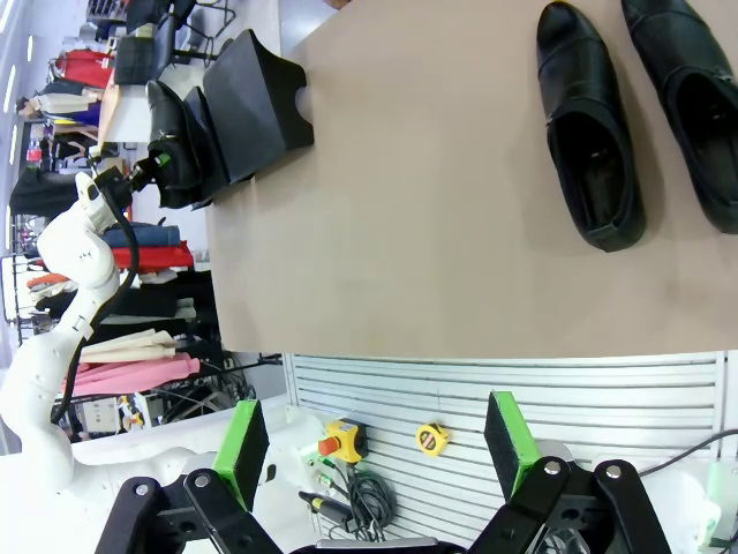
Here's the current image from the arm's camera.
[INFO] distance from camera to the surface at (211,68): 0.734 metres.
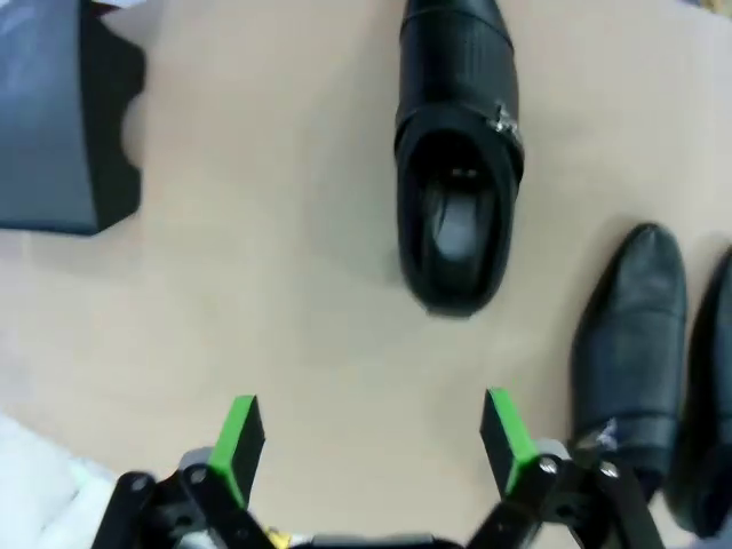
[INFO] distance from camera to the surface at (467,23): 0.238 metres.
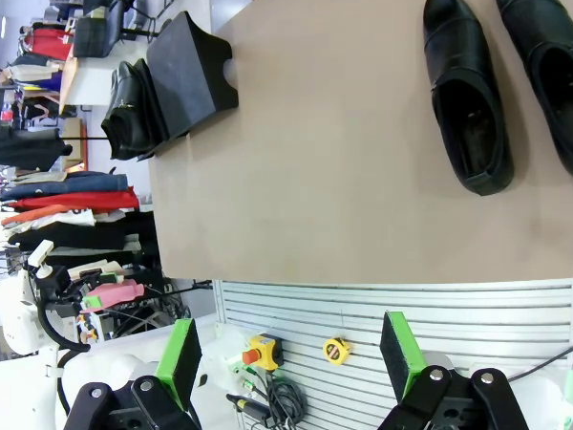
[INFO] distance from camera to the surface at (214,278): 0.838 metres.
